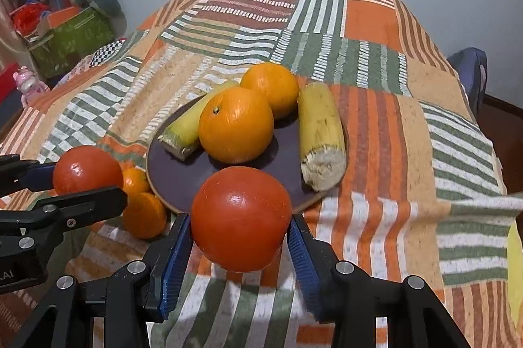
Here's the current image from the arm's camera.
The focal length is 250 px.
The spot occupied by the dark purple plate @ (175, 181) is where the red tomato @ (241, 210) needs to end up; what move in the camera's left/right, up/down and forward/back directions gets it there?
left: 0.057 metres, up: 0.002 metres, forward: 0.116 metres
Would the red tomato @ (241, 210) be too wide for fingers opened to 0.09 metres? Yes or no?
no
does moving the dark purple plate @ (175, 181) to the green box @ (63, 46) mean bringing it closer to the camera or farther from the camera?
farther
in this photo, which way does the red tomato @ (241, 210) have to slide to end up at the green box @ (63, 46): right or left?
left
